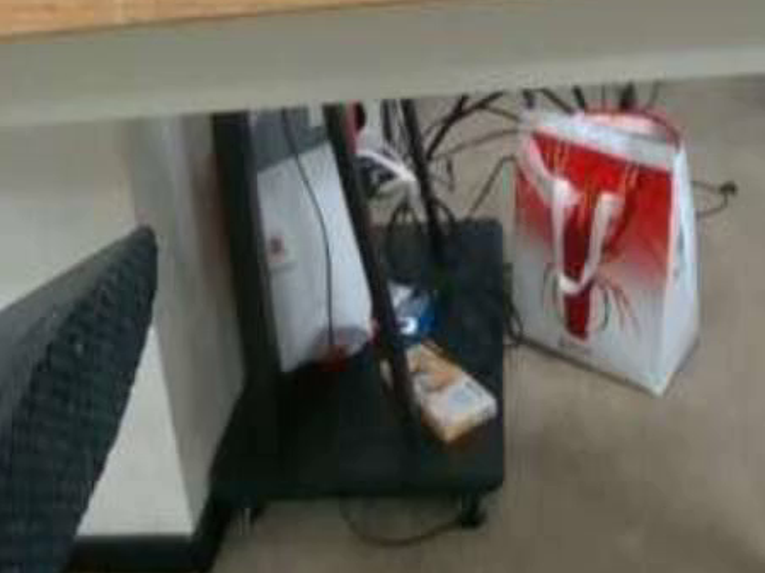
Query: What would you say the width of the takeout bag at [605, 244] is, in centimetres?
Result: 32.7 centimetres.
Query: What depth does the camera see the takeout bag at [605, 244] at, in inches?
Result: 56.6 inches.
